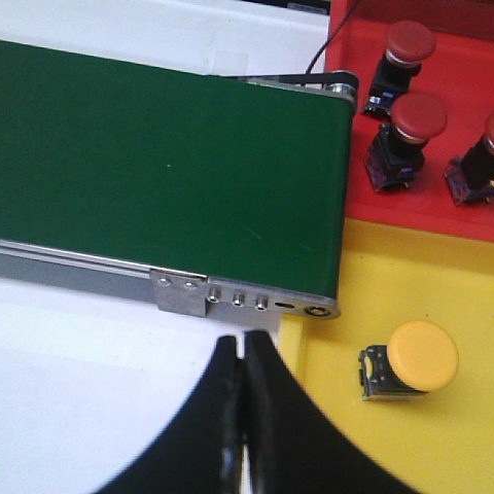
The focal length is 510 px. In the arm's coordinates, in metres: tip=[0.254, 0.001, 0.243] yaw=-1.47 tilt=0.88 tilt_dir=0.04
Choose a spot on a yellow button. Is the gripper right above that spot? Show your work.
Yellow button: pixel (423, 357)
Where the gripper would land: (225, 471)
Offset right in the image ~ 0.102 m
Offset up in the image ~ 0.047 m
Image right, in the arm's axes = (cos(yaw), sin(yaw)) = (cos(-1.47), sin(-1.47)) = (0.101, -0.995)
Image up, in the arm's axes = (-sin(yaw), cos(yaw)) = (0.995, 0.101)
Move = offset right * image right + offset up * image up = 0.102 * (0.101, -0.995) + 0.047 * (0.995, 0.101) = (0.057, -0.097) m
Goal = tip + move = (0.254, 0.001) + (0.057, -0.097) = (0.311, -0.096) m
Distance to move = sqrt(0.057**2 + (-0.097)**2) = 0.113 m
Lined up (within 0.02 m)? 0.113 >= 0.02, so no
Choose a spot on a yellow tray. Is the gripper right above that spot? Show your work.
Yellow tray: pixel (492, 432)
Where the gripper would land: (225, 471)
Offset right in the image ~ 0.171 m
Offset up in the image ~ 0.022 m
Image right, in the arm's axes = (cos(yaw), sin(yaw)) = (cos(-1.47), sin(-1.47)) = (0.101, -0.995)
Image up, in the arm's axes = (-sin(yaw), cos(yaw)) = (0.995, 0.101)
Move = offset right * image right + offset up * image up = 0.171 * (0.101, -0.995) + 0.022 * (0.995, 0.101) = (0.039, -0.168) m
Goal = tip + move = (0.254, 0.001) + (0.039, -0.168) = (0.293, -0.167) m
Distance to move = sqrt(0.039**2 + (-0.168)**2) = 0.172 m
Lined up (within 0.02 m)? 0.172 >= 0.02, so no
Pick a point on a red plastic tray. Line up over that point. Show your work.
Red plastic tray: pixel (479, 76)
Where the gripper would land: (225, 471)
Offset right in the image ~ 0.229 m
Offset up in the image ~ 0.324 m
Image right, in the arm's axes = (cos(yaw), sin(yaw)) = (cos(-1.47), sin(-1.47)) = (0.101, -0.995)
Image up, in the arm's axes = (-sin(yaw), cos(yaw)) = (0.995, 0.101)
Move = offset right * image right + offset up * image up = 0.229 * (0.101, -0.995) + 0.324 * (0.995, 0.101) = (0.346, -0.195) m
Goal = tip + move = (0.254, 0.001) + (0.346, -0.195) = (0.600, -0.194) m
Distance to move = sqrt(0.346**2 + (-0.195)**2) = 0.397 m
Lined up to begin with (within 0.02 m)? 0.397 >= 0.02, so no
